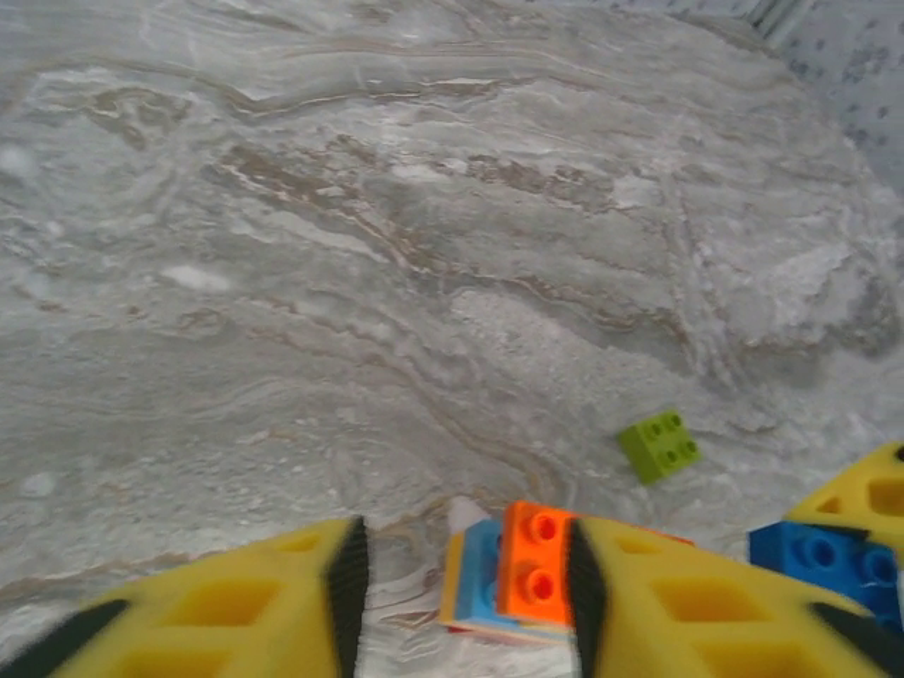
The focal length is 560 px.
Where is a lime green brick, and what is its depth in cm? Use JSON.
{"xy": [657, 445], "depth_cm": 30.0}
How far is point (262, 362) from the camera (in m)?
0.272
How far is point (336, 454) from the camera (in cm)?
26.2
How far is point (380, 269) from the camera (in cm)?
32.0
